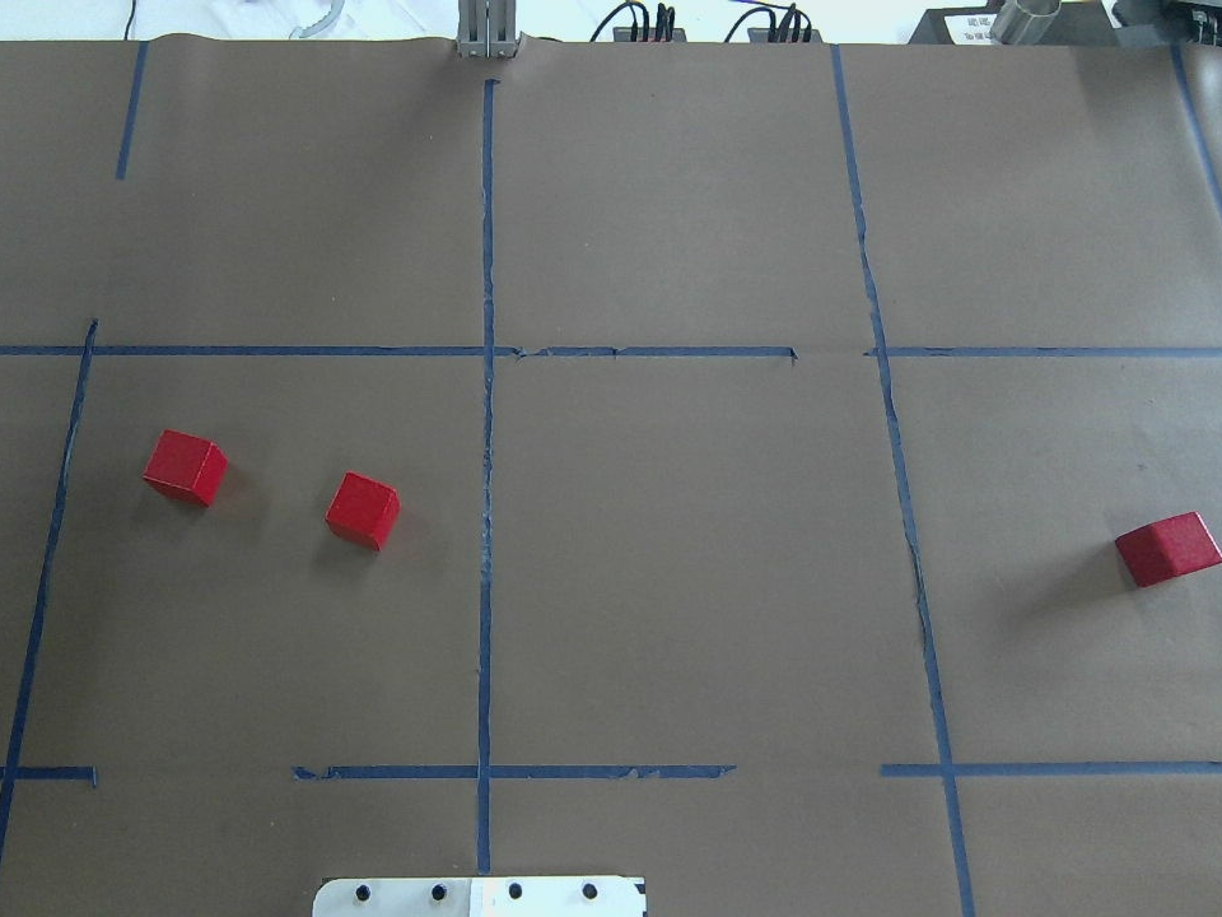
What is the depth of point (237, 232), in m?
0.944
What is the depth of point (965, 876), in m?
0.731
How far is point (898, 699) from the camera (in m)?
0.784
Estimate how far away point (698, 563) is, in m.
0.823
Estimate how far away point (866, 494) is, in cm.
85.3
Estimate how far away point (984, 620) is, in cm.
80.6
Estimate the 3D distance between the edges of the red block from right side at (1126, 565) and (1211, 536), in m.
0.071
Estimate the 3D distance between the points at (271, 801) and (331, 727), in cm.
7.5
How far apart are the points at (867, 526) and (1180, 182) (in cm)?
56.3
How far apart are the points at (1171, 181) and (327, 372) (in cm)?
94.1
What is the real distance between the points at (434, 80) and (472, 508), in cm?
51.6
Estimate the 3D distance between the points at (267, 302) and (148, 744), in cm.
44.1
